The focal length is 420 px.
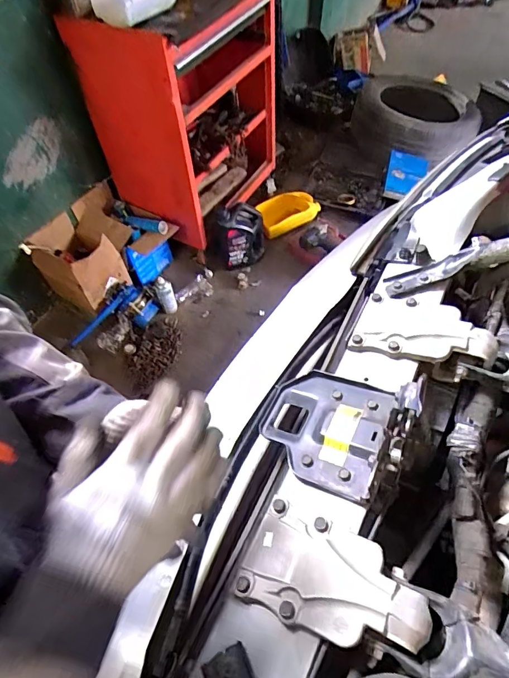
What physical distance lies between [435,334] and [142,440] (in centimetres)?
44.0

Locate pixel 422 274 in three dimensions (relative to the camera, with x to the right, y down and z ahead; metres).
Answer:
(0.277, -0.107, 0.690)

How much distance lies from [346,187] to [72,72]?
1.433 metres

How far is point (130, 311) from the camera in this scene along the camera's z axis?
1.761 metres

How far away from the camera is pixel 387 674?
407 mm

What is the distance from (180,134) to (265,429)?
1.237m

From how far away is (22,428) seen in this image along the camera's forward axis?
365 millimetres

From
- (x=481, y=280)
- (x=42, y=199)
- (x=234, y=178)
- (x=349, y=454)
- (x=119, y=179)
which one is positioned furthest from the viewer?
(x=234, y=178)

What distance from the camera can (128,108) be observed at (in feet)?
4.998

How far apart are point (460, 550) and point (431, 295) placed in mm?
363

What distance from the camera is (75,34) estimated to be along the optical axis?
1.411m

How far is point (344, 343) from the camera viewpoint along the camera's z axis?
653mm

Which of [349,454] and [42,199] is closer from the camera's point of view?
[349,454]

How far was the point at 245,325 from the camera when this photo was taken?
1.825 metres

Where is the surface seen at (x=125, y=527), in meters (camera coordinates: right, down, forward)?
(-0.097, 0.142, 0.314)

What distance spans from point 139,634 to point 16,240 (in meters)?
1.470

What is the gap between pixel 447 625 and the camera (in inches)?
16.53

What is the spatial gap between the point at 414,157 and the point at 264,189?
77.7 cm

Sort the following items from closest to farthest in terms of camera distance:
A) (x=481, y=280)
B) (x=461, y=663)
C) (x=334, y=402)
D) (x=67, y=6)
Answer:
(x=461, y=663) → (x=334, y=402) → (x=481, y=280) → (x=67, y=6)

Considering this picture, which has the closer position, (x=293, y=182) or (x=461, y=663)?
(x=461, y=663)

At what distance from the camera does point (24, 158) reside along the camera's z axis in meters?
1.478

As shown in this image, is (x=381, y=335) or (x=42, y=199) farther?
(x=42, y=199)

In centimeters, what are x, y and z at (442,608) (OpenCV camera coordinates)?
(19.1, 27.4, 42.7)
